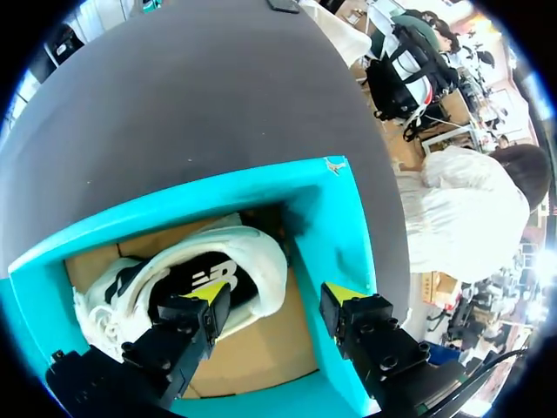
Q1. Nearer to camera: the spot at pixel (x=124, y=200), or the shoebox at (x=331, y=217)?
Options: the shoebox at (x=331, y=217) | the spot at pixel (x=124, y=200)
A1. the shoebox at (x=331, y=217)

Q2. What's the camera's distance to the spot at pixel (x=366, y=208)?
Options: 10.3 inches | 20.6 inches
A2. 10.3 inches

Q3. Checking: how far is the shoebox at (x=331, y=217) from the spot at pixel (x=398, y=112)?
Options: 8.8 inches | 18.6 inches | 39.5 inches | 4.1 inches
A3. 39.5 inches

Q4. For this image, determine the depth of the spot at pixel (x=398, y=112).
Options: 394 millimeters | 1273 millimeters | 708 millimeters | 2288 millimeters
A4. 708 millimeters

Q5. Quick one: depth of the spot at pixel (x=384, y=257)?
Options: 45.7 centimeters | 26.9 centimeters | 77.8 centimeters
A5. 26.9 centimeters

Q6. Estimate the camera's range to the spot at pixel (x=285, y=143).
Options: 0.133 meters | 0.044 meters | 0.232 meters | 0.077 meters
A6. 0.232 meters

